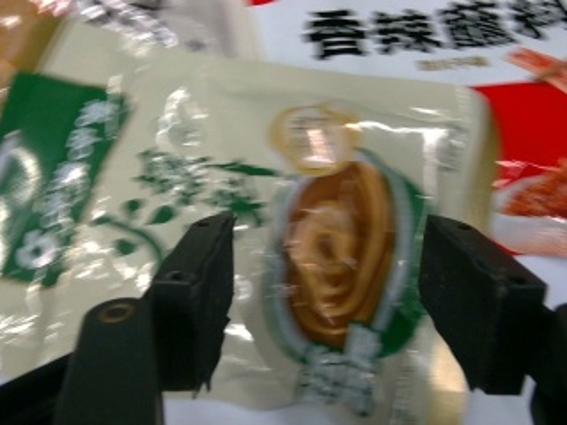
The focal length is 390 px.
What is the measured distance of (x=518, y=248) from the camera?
5.40 inches

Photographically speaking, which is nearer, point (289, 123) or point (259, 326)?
point (259, 326)

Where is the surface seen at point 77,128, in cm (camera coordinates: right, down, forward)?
(-7.4, -3.0, 13.9)

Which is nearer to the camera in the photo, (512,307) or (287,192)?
(512,307)

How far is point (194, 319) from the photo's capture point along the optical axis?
6.8cm

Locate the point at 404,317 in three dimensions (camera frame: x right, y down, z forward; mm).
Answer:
(35, 31, 112)

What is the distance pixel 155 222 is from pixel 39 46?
85 mm

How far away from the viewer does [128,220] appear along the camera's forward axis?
5.16 inches

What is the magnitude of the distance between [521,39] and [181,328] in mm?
166

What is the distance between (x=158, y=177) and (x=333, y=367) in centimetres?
8.5

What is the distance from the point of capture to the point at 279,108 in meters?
0.141

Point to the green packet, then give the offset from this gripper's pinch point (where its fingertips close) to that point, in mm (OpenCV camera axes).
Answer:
(250, 252), offset (-21, 6, 9)

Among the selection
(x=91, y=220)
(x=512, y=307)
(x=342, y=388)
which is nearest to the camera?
(x=512, y=307)

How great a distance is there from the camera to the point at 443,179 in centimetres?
12.6

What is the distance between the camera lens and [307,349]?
11.1 cm

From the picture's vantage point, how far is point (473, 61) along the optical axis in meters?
0.147

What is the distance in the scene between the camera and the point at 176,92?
0.148 m

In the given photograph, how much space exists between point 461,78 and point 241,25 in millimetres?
94
